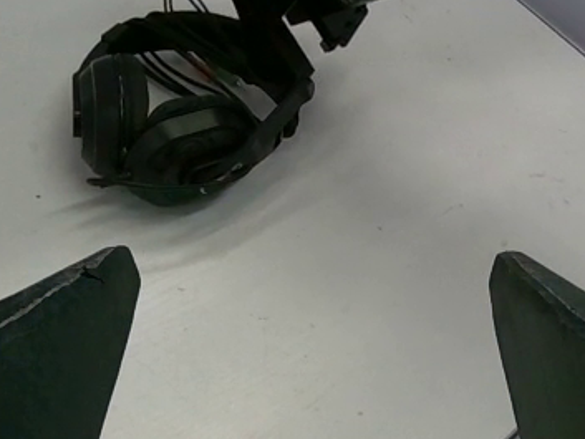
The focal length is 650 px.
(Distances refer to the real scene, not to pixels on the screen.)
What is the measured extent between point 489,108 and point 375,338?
304 millimetres

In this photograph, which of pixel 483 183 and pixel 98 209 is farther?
pixel 483 183

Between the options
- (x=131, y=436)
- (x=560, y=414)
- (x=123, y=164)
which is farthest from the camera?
(x=123, y=164)

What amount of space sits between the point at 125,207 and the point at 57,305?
356mm

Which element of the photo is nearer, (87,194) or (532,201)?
(87,194)

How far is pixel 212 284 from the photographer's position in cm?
44.3

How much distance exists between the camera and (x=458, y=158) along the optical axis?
1.907 feet

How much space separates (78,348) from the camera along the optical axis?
122mm

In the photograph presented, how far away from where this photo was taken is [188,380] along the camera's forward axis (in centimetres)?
39.9

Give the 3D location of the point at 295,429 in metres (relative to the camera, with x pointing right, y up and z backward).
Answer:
(0.003, -0.126, -0.397)

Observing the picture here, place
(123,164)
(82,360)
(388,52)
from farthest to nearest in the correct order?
(388,52) > (123,164) > (82,360)

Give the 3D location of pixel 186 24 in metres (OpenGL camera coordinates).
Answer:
(-0.084, 0.155, -0.516)

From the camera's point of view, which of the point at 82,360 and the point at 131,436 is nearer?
the point at 82,360

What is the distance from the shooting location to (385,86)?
61.5 cm

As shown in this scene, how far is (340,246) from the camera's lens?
48.8cm

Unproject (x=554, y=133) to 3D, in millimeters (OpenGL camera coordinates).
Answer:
(267, 87, -642)

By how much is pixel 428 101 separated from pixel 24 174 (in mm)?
365

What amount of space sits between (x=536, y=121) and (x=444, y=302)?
266mm

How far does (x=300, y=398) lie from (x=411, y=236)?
0.17 metres

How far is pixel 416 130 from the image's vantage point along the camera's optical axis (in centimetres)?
58.9

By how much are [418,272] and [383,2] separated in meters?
0.35

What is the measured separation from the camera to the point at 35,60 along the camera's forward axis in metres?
0.52

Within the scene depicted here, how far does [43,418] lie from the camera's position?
108mm
